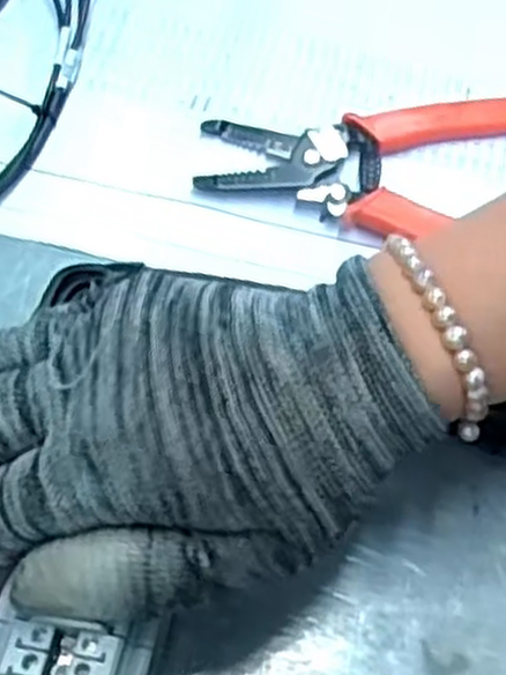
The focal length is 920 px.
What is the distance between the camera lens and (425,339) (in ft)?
0.809

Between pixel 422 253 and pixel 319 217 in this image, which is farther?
pixel 319 217

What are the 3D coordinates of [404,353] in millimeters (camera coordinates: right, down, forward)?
(40, 4, 244)

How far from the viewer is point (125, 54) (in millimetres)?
418

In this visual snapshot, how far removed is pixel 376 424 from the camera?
9.81 inches

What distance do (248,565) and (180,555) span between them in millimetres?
17

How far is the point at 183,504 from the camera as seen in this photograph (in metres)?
0.239

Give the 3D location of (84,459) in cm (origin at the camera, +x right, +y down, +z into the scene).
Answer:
(-4.1, 2.9, 24.1)

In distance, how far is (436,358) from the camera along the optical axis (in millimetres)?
246

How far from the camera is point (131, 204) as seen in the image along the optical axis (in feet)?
1.249

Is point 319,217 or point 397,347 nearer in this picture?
point 397,347

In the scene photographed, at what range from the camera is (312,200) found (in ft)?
1.232

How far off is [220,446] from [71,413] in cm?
4.1

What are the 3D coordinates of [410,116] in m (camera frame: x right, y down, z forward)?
(0.070, -0.098, 0.394)

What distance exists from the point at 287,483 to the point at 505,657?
0.111m

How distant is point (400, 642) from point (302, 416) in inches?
3.83

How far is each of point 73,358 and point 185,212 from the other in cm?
14.0

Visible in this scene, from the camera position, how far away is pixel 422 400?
0.809 feet

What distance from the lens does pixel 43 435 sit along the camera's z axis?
10.05 inches

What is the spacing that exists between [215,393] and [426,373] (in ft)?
0.183
